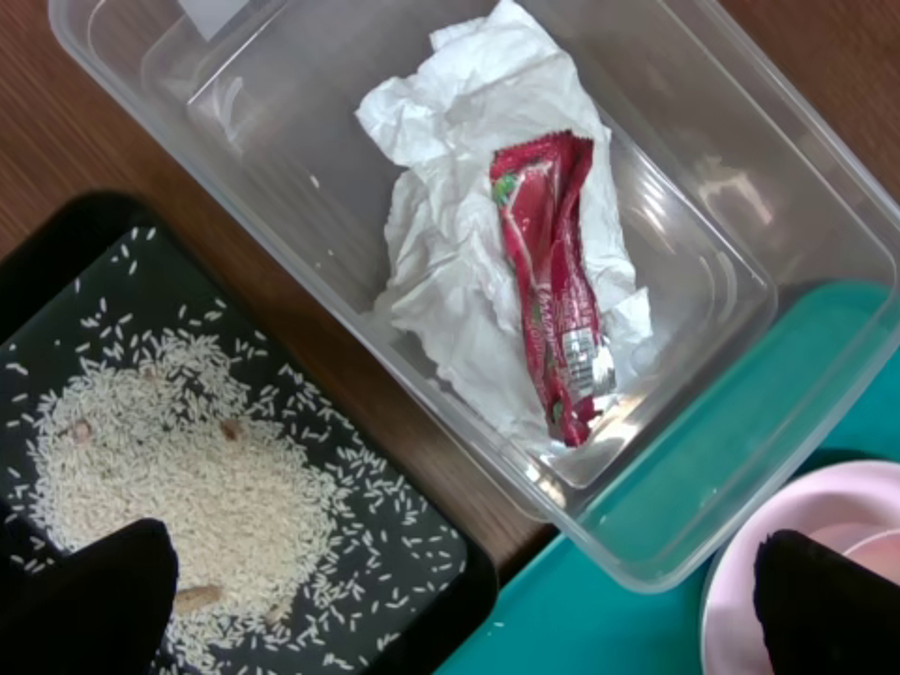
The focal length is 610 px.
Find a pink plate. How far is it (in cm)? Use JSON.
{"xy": [872, 494], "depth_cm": 34.3}
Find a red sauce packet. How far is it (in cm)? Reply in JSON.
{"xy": [539, 169], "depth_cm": 27.3}
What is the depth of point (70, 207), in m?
0.28
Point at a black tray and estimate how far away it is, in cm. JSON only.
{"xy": [6, 338], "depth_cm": 29.8}
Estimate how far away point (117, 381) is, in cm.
30.4
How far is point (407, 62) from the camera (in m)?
0.32
